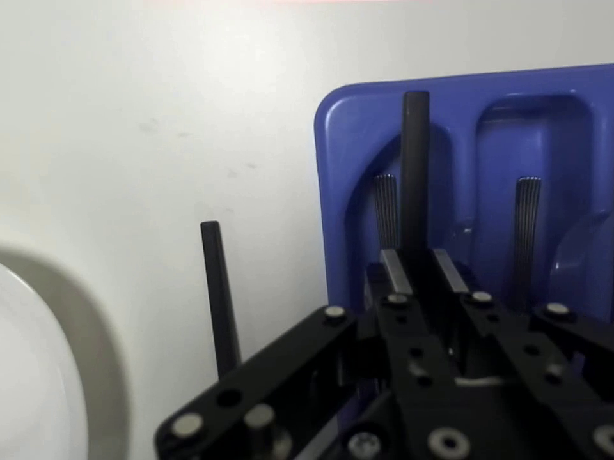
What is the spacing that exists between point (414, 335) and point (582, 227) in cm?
18.3

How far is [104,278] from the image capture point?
0.949ft

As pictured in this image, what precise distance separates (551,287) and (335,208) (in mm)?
148

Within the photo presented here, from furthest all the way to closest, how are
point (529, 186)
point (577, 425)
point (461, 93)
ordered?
point (529, 186) → point (461, 93) → point (577, 425)

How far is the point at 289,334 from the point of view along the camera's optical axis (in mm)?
112

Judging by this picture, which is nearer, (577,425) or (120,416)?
(577,425)

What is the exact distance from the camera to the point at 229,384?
9.4 centimetres

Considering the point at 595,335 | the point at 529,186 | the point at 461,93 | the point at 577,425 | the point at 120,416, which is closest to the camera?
the point at 577,425

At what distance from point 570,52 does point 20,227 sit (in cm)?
35.2

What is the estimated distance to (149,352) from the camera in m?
0.295

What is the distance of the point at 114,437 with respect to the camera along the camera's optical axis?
0.307m

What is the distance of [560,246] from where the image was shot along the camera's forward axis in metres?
0.249

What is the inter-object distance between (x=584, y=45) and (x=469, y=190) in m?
0.118

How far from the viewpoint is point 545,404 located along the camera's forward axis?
0.248ft

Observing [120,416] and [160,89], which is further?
[120,416]

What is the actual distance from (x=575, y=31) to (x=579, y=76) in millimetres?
59

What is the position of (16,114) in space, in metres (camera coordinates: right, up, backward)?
(-0.177, 0.071, -0.277)

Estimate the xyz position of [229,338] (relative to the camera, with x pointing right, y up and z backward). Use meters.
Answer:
(-0.049, -0.069, -0.281)

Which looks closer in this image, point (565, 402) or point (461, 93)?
point (565, 402)

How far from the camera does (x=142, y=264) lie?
285 mm

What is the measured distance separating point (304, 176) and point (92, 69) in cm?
14.1

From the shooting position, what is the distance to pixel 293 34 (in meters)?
0.256

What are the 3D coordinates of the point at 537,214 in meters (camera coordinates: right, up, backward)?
(0.139, 0.009, -0.257)
